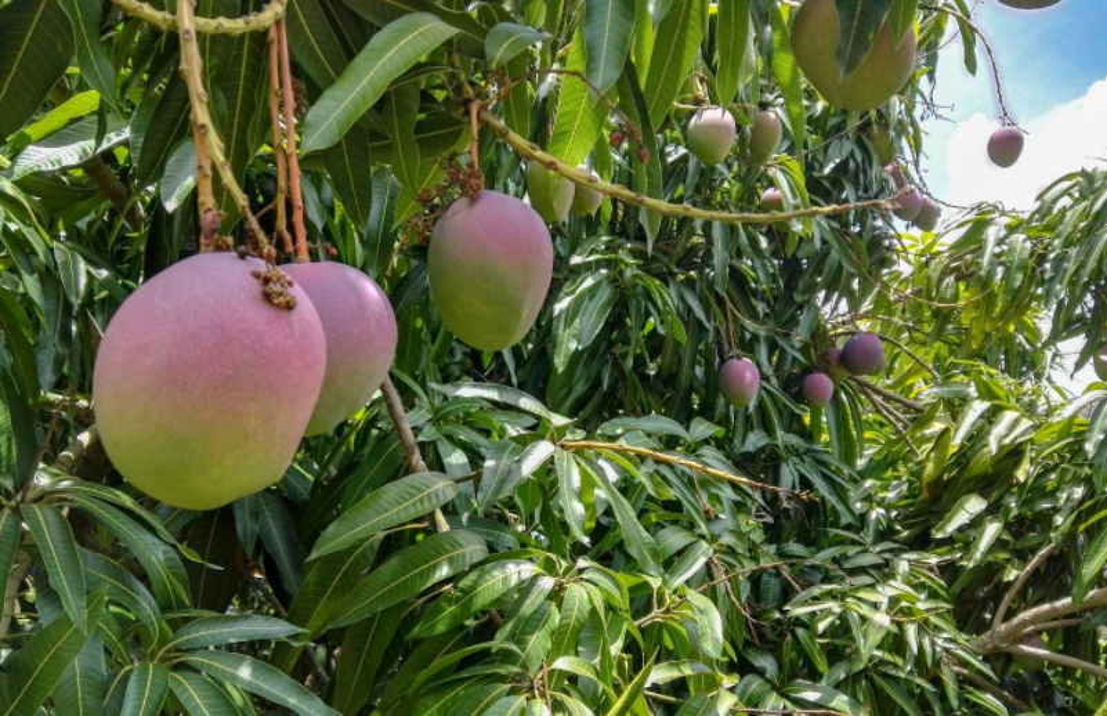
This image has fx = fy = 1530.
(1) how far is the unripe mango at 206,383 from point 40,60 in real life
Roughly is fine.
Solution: That's roughly 35 cm.
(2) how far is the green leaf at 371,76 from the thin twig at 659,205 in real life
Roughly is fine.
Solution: That's roughly 18 cm.
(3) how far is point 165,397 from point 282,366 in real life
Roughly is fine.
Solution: That's roughly 6 cm.
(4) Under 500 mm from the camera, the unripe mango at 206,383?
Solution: No.
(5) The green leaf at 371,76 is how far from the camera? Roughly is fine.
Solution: 84 cm or so.
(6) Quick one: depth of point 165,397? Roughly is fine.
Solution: Maybe 72 cm.
